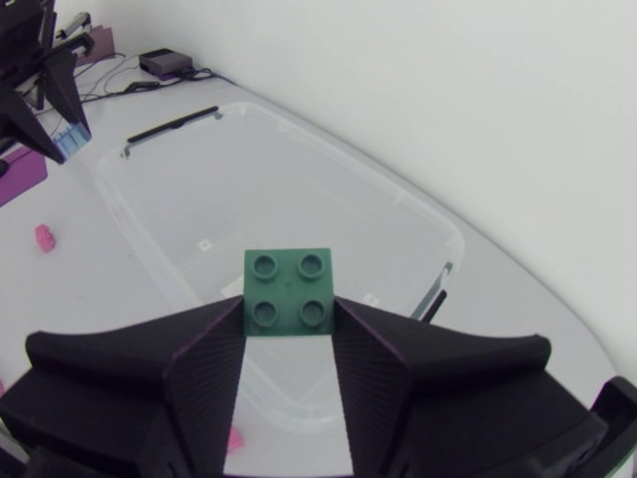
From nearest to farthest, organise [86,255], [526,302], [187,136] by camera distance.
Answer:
[187,136], [86,255], [526,302]

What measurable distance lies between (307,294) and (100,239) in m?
0.409

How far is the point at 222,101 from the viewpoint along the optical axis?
2.247 feet

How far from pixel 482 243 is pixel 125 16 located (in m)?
1.917

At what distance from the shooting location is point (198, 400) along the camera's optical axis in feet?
0.173

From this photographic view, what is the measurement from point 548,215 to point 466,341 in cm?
49.8

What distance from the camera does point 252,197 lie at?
0.385 m

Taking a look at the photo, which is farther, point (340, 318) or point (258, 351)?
point (258, 351)

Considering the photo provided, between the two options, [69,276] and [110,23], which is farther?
[110,23]

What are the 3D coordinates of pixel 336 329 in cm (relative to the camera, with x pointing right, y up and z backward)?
(0.6, -3.0, -9.6)

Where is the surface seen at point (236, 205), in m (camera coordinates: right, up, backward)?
(-0.110, 0.046, -0.396)

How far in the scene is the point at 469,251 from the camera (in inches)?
18.31

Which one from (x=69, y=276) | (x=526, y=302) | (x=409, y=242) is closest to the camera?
(x=409, y=242)

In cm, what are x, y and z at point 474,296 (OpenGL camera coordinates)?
(23.5, -8.8, -40.6)

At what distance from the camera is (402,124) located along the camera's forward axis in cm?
51.6

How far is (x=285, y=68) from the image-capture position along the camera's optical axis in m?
0.625

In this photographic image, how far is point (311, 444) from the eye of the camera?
0.831 ft

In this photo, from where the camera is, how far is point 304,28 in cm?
52.6

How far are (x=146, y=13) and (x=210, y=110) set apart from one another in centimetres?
125.2

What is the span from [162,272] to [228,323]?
10.9cm

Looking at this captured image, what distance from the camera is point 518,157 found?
0.394m

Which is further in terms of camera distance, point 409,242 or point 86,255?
point 86,255

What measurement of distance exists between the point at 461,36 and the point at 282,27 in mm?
407
